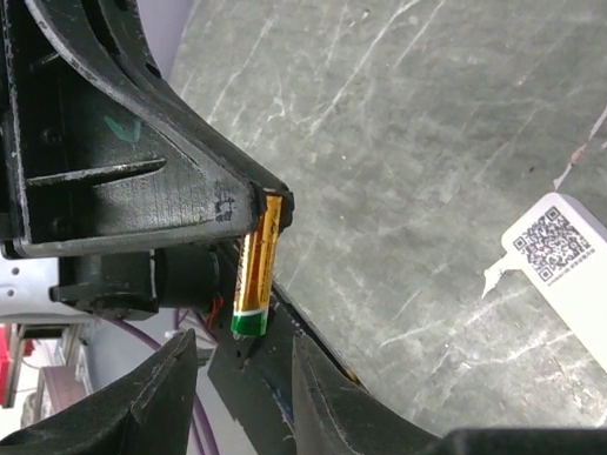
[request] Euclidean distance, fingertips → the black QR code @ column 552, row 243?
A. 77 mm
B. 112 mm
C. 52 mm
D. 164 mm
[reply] D
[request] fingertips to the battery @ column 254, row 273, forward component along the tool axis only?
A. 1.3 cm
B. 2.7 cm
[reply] A
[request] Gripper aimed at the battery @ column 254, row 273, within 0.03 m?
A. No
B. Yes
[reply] B
